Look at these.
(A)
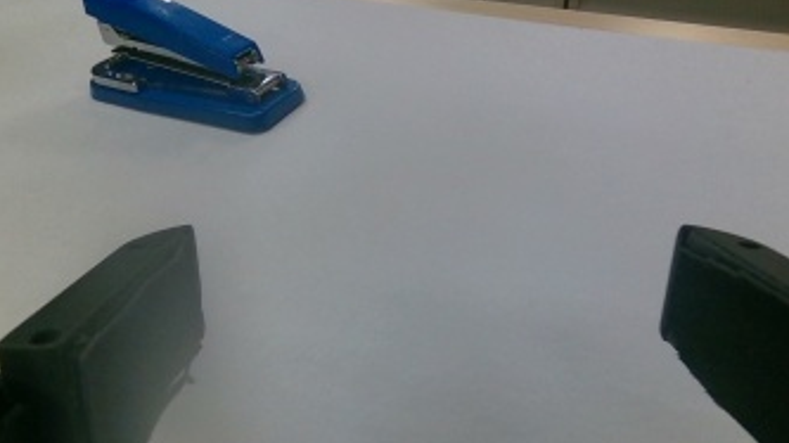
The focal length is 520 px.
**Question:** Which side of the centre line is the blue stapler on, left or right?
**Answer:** Left.

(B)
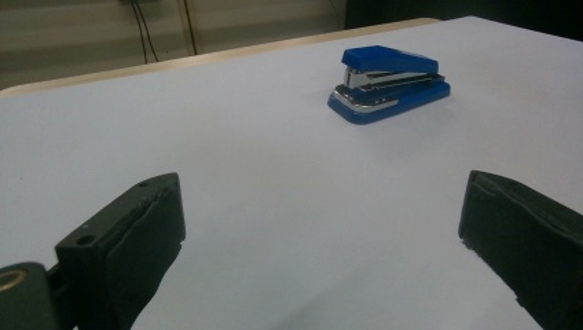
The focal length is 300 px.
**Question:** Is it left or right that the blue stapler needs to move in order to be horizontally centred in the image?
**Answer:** Left.

